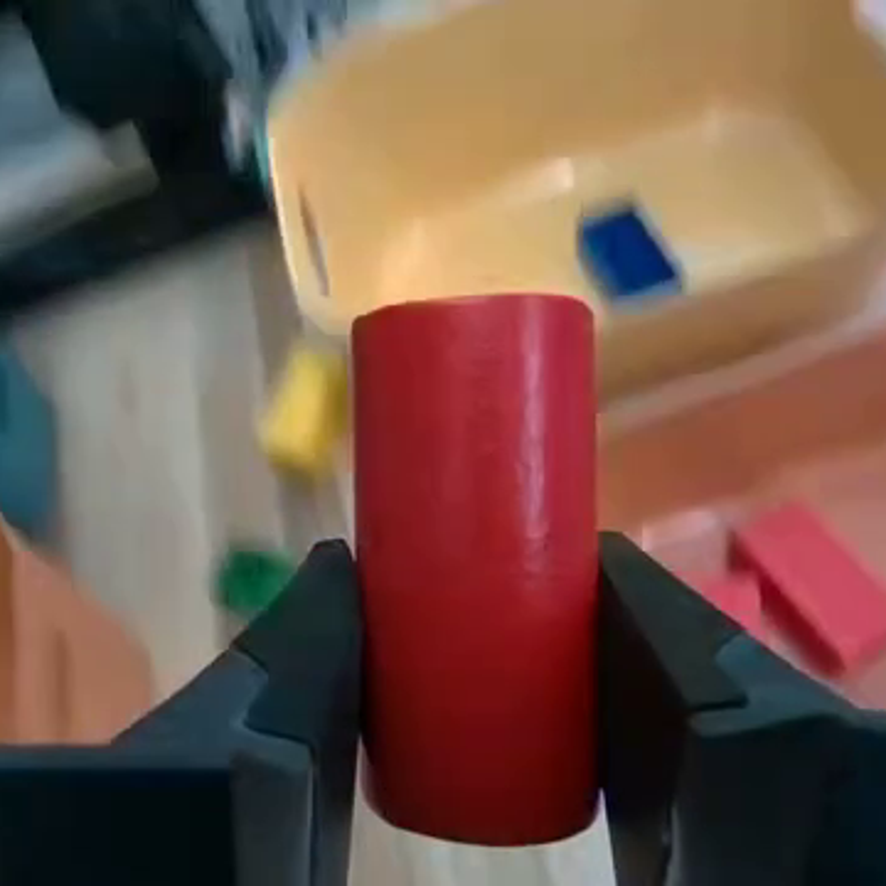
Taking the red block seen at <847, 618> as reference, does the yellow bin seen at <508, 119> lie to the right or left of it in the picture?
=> Left
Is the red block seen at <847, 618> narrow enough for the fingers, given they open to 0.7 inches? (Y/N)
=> N
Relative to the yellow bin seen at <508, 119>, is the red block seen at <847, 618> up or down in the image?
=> Down
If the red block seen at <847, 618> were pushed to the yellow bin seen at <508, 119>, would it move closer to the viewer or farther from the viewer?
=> Farther
